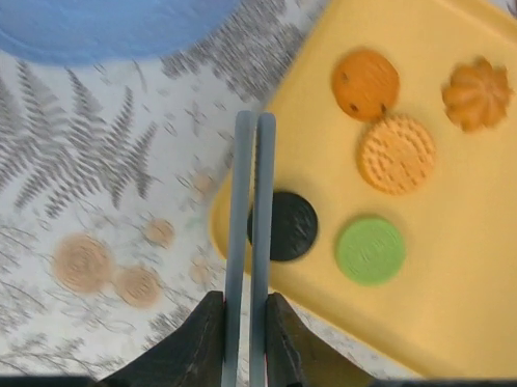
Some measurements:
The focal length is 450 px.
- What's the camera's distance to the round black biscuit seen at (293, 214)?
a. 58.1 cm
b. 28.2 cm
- b. 28.2 cm
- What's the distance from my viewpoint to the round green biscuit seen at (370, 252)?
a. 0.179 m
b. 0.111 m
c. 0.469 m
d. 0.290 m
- d. 0.290 m
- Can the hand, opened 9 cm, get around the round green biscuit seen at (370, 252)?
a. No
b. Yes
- b. Yes
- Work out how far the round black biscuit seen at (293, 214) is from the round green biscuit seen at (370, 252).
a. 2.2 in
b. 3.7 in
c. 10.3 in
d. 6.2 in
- a. 2.2 in
